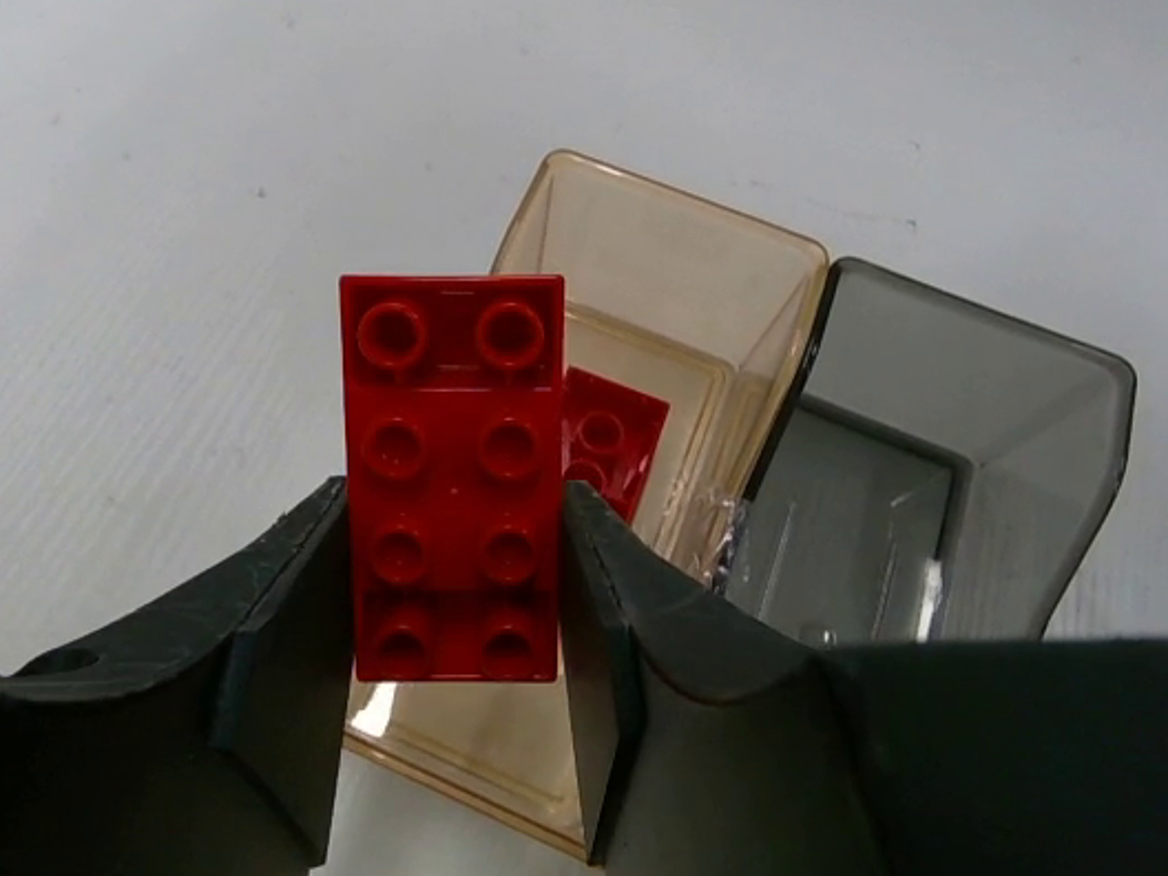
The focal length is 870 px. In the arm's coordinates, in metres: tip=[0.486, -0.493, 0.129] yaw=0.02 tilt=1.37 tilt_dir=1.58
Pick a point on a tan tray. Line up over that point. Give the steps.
Tan tray: pixel (682, 204)
Going straight down, the gripper lands at: (454, 498)
Gap right in the image: about 0.059 m
Gap up in the image: about 0.099 m
Image right, in the arm's axes = (cos(yaw), sin(yaw)) = (cos(0.02), sin(0.02)) = (1.000, 0.020)
Image up, in the arm's axes = (-sin(yaw), cos(yaw)) = (-0.020, 1.000)
Move = gap right * image right + gap up * image up = 0.059 * (1.000, 0.020) + 0.099 * (-0.020, 1.000) = (0.057, 0.100) m
Target = tip + move = (0.486, -0.493) + (0.057, 0.100) = (0.543, -0.393) m
Distance to move = sqrt(0.057^2 + 0.100^2) = 0.115 m
Lined up before moving (within 0.02 m)? 0.115 >= 0.02, so no
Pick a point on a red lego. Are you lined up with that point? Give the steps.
Red lego: pixel (452, 481)
Going straight down, the gripper lands at: (454, 498)
Gap right in the image: about 0.000 m
Gap up in the image: about -0.006 m
Image right, in the arm's axes = (cos(yaw), sin(yaw)) = (cos(0.02), sin(0.02)) = (1.000, 0.020)
Image up, in the arm's axes = (-sin(yaw), cos(yaw)) = (-0.020, 1.000)
Move = gap right * image right + gap up * image up = 0.000 * (1.000, 0.020) + (-0.006) * (-0.020, 1.000) = (0.000, -0.006) m
Target = tip + move = (0.486, -0.493) + (0.000, -0.006) = (0.486, -0.499) m
Distance to move = sqrt(0.000^2 + (-0.006)^2) = 0.006 m
Lined up (within 0.02 m)? 0.006 < 0.02, so yes
